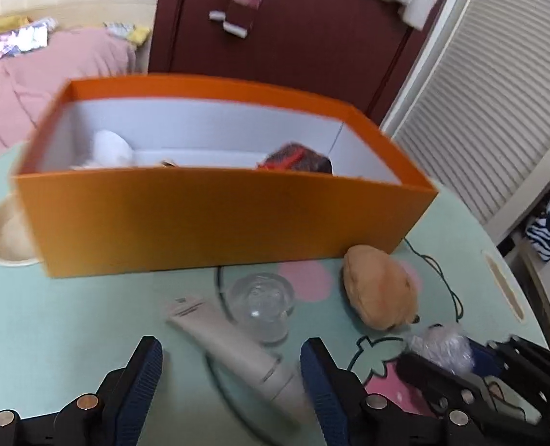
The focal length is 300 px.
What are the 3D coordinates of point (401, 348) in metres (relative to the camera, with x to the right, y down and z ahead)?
(0.082, 0.074, 0.164)

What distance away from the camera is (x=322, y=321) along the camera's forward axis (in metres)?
0.159

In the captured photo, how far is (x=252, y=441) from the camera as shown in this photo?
0.101 m

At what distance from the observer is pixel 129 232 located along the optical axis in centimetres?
12.1

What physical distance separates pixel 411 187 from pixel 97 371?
0.195 m

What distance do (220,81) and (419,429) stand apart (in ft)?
0.770

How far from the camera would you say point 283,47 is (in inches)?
30.95

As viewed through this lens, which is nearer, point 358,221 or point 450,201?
point 358,221

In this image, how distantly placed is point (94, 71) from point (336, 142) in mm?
463

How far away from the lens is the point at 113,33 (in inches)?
22.12

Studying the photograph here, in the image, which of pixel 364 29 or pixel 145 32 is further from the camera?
pixel 364 29

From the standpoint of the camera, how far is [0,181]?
15.6 centimetres

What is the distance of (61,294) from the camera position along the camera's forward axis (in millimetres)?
118

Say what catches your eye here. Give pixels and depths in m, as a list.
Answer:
- white tube [236, 350]: 0.117 m
- orange cardboard box [221, 214]: 0.133 m

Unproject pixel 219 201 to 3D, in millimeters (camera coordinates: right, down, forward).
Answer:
(-23, -10, 126)

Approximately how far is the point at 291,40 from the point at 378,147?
0.722 m

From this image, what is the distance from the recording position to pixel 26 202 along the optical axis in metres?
0.087

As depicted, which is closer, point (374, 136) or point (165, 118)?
point (165, 118)
